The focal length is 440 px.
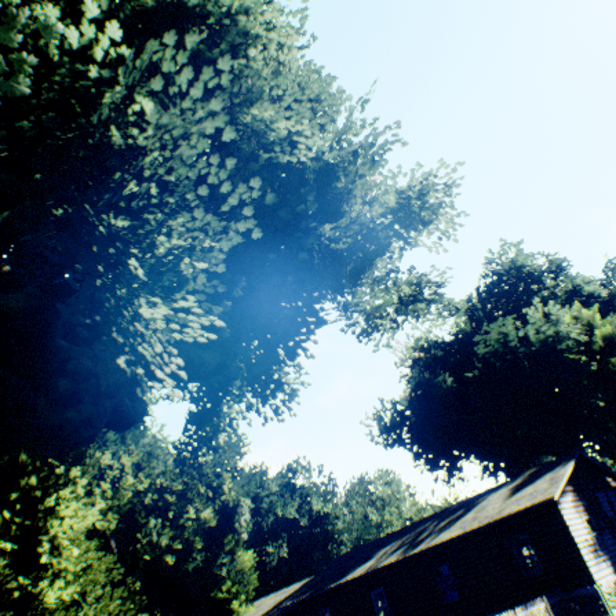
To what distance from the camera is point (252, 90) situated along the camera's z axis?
17191 millimetres

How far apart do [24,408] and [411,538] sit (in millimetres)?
23456

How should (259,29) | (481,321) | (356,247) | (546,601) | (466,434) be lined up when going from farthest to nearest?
(481,321), (466,434), (356,247), (259,29), (546,601)

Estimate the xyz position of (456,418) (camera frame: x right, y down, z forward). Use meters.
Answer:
(12.83, 9.21, 37.81)

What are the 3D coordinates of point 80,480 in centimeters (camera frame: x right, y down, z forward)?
(-541, 406, 1161)

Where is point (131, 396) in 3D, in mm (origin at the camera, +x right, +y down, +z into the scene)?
(-9779, 4773, 26358)

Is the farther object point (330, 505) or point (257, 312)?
point (330, 505)

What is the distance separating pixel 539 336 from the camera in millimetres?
34993

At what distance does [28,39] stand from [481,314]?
126 feet

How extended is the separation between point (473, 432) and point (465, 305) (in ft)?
51.6

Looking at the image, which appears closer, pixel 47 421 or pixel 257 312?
pixel 47 421

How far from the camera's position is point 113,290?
1312 centimetres

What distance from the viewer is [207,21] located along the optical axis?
18.2m

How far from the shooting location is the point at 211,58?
1916cm

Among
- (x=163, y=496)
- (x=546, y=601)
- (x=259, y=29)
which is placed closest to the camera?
(x=546, y=601)

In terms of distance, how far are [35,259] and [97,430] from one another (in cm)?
705

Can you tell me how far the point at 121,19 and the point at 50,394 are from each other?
46.4 ft

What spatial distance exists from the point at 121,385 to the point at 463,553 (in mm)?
19235

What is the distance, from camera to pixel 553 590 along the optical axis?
1985 cm

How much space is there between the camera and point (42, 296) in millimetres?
15081

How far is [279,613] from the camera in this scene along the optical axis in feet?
124

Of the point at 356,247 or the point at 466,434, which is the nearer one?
the point at 356,247

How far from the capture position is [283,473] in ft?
221
